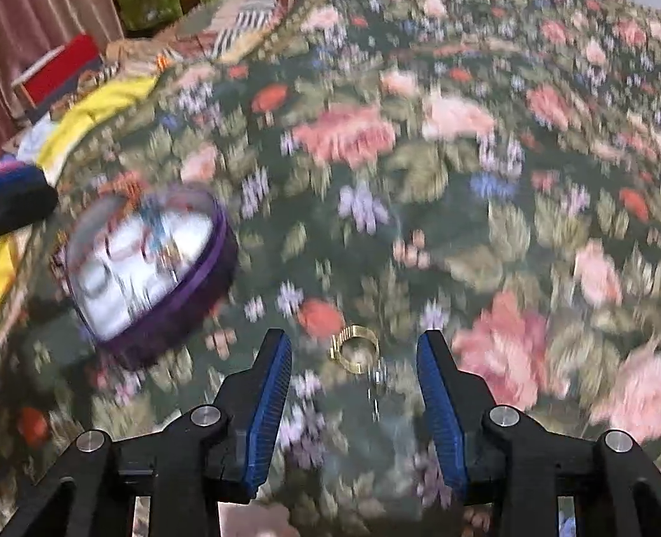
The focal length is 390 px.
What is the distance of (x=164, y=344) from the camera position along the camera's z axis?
0.613 feet

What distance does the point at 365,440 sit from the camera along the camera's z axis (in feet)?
0.53

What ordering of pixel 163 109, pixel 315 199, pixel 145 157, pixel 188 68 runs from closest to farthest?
pixel 315 199, pixel 145 157, pixel 163 109, pixel 188 68

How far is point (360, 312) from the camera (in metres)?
0.19

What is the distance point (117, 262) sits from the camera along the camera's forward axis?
200mm

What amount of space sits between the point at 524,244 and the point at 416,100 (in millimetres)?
131

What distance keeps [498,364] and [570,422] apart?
45mm

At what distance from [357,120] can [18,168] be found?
200 millimetres

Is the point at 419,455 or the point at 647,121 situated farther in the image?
the point at 647,121

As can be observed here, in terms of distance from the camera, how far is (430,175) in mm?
205

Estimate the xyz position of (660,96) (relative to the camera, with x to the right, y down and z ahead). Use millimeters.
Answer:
(494, -250, 389)

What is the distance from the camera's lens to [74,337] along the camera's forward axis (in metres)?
0.20

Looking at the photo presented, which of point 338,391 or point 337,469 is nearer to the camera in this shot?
point 337,469

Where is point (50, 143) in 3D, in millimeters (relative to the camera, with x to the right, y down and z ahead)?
(-393, -166, 424)

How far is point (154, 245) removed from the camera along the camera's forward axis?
204mm

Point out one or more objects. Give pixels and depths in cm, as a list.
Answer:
- floral bedspread (521, 157): 21.1 cm

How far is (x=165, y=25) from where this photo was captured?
1.30 metres

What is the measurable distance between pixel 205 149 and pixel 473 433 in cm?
26.1
